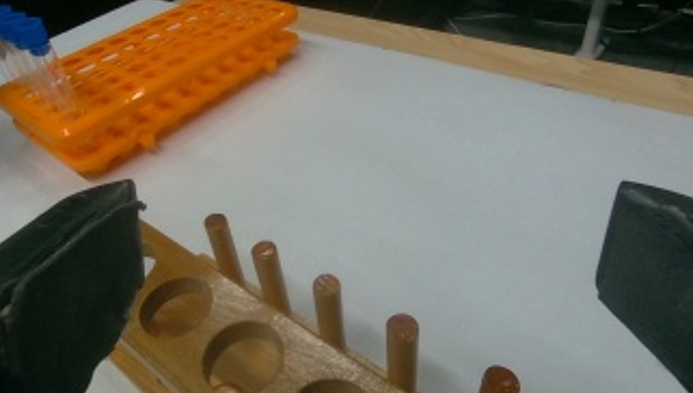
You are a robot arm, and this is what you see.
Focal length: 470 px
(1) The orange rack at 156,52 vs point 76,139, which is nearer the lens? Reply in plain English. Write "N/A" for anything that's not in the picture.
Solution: Point 76,139 is the nearer one.
